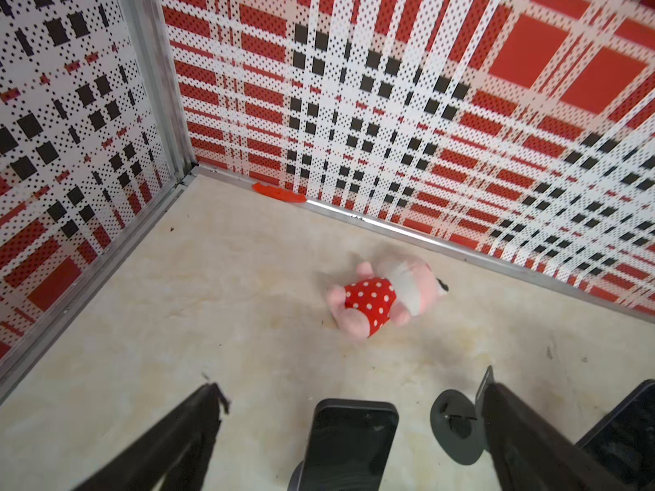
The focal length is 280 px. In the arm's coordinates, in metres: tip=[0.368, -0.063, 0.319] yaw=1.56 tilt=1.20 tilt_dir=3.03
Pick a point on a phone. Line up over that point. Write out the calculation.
Phone: at (352, 432)
Where the gripper would land: (282, 474)
Gap right in the image ≈ 0.042 m
Gap up in the image ≈ 0.016 m
Image right, in the arm's axes = (cos(yaw), sin(yaw)) = (cos(1.56), sin(1.56)) = (0.011, 1.000)
Image up, in the arm's axes = (-sin(yaw), cos(yaw)) = (-1.000, 0.011)
Move = gap right · image right + gap up · image up = 0.042 · (0.011, 1.000) + 0.016 · (-1.000, 0.011) = (-0.016, 0.042) m
Target = tip + move = (0.368, -0.063) + (-0.016, 0.042) = (0.352, -0.021) m
Length of the move = √((-0.016)² + 0.042²) = 0.045 m
Lined up before moving (within 0.02 m)? 0.045 ≥ 0.02, so no
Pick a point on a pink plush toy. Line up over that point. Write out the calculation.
Pink plush toy: at (396, 295)
Where the gripper would land: (282, 474)
Gap right in the image ≈ 0.135 m
Gap up in the image ≈ 0.198 m
Image right, in the arm's axes = (cos(yaw), sin(yaw)) = (cos(1.56), sin(1.56)) = (0.011, 1.000)
Image up, in the arm's axes = (-sin(yaw), cos(yaw)) = (-1.000, 0.011)
Move = gap right · image right + gap up · image up = 0.135 · (0.011, 1.000) + 0.198 · (-1.000, 0.011) = (-0.197, 0.137) m
Target = tip + move = (0.368, -0.063) + (-0.197, 0.137) = (0.171, 0.074) m
Length of the move = √((-0.197)² + 0.137²) = 0.240 m
Lined up before moving (within 0.02 m)? 0.240 ≥ 0.02, so no
